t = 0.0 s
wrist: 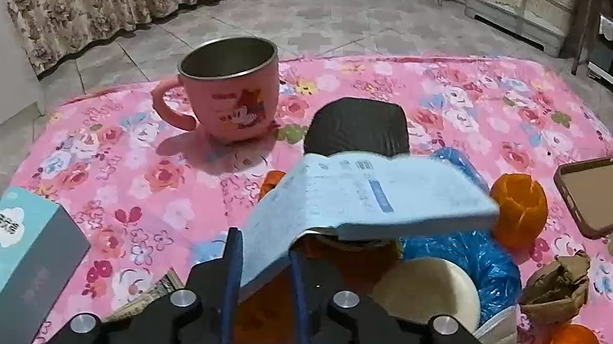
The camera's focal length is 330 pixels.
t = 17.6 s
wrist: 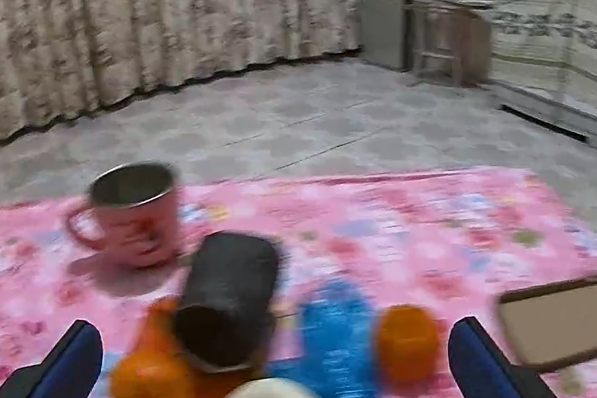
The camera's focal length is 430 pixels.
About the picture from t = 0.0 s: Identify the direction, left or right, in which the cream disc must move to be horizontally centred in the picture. left
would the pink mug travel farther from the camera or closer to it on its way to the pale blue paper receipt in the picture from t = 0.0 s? closer
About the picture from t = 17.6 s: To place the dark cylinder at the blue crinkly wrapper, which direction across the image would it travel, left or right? right
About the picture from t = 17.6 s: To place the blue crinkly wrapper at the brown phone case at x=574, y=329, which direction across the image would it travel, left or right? right
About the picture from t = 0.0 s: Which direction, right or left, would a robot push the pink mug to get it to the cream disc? right
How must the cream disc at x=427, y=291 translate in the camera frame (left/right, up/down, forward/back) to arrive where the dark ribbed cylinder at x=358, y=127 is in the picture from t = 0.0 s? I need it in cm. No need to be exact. left: 3 / up: 8 / forward: 4
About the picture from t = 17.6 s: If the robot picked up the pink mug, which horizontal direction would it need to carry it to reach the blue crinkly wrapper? right
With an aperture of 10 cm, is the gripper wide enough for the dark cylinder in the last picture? yep
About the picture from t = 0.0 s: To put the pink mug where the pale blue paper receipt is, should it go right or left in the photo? right
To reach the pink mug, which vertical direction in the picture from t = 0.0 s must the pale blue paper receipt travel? up
